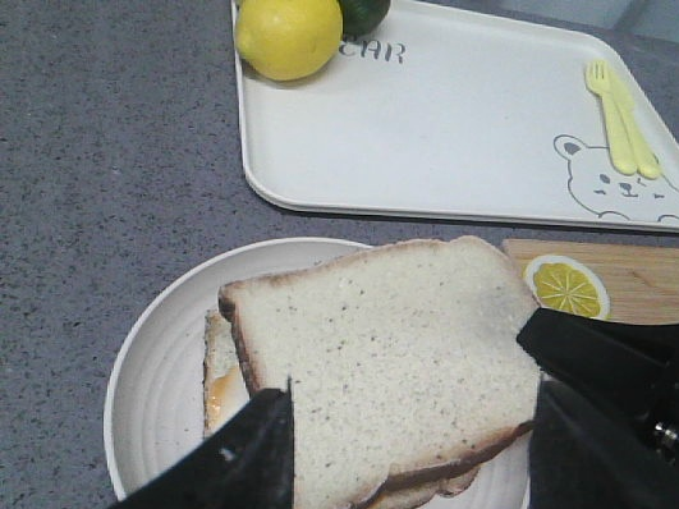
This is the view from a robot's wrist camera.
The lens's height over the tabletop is 0.29 meters.
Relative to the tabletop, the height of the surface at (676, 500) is 0.22 meters.
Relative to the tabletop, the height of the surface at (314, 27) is 0.05 meters.
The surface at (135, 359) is 0.02 meters above the tabletop.
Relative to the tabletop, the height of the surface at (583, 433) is 0.21 meters.
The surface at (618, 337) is 0.10 meters above the tabletop.
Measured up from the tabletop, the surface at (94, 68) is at 0.00 meters.
